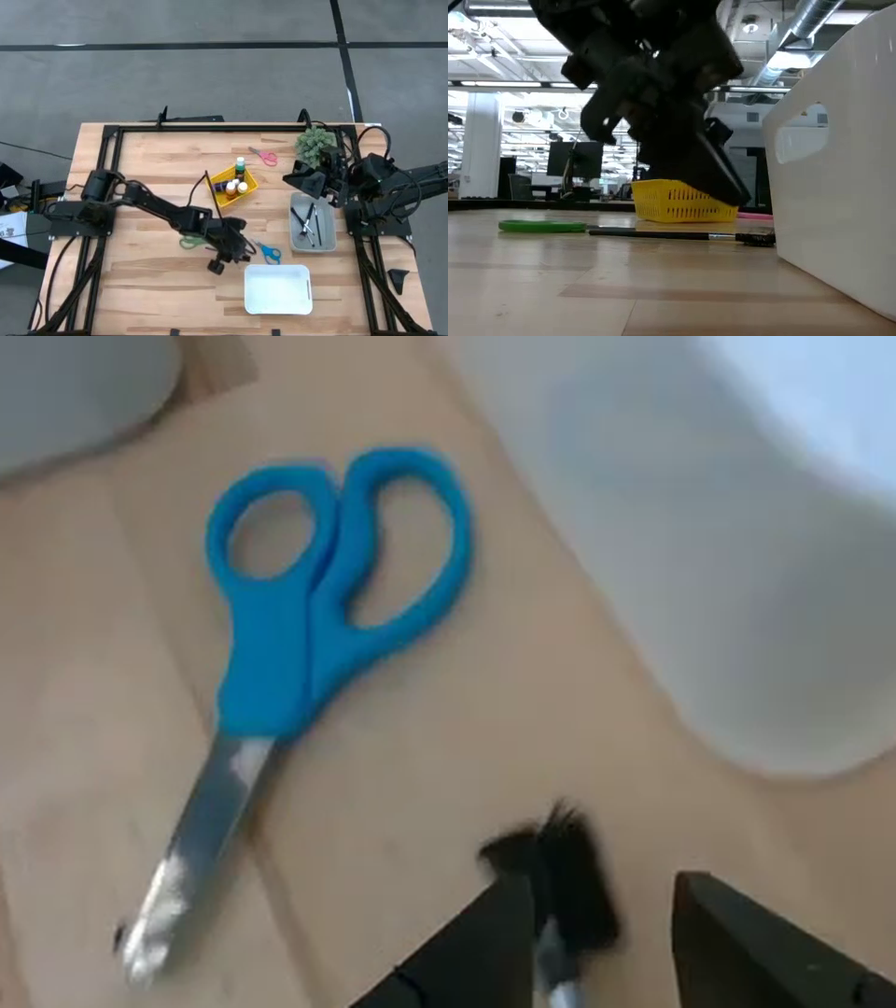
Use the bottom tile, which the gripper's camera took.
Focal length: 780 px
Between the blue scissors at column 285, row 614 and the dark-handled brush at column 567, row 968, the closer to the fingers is the dark-handled brush.
